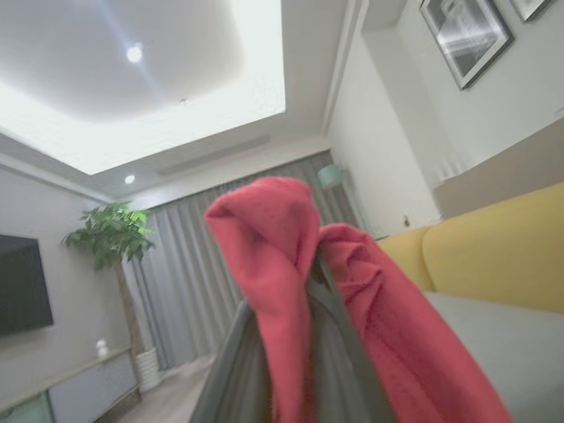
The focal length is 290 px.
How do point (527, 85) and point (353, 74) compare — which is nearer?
point (527, 85)

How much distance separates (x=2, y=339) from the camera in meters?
1.790

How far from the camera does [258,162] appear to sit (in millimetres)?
3834

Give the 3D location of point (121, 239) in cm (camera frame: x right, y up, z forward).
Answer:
(-165.5, -28.9, 297.2)

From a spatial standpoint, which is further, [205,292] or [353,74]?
[205,292]

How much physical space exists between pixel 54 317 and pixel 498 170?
3.168m

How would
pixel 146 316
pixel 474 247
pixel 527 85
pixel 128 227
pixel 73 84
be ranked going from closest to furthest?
1. pixel 474 247
2. pixel 527 85
3. pixel 73 84
4. pixel 128 227
5. pixel 146 316

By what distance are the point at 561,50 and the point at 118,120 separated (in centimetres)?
287.8

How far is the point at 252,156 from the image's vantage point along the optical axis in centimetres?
385.3

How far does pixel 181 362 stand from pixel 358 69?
3638mm

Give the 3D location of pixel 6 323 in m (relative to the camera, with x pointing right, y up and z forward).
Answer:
(-1.782, -0.721, 1.783)

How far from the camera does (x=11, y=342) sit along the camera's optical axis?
184.6 cm

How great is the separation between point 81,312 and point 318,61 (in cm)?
312.4

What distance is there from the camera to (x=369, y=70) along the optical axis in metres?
2.186

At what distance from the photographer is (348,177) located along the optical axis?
11.425 feet

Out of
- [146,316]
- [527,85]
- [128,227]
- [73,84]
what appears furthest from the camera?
[146,316]

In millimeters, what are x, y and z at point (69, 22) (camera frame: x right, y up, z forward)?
(-1211, 1077, 1641)

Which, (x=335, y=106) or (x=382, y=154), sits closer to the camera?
(x=382, y=154)

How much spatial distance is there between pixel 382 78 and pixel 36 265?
9.637 feet

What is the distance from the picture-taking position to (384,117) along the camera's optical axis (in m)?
2.152

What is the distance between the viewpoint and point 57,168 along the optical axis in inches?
109.77

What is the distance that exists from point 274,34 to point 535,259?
2133mm

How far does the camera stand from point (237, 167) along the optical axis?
12.557 feet
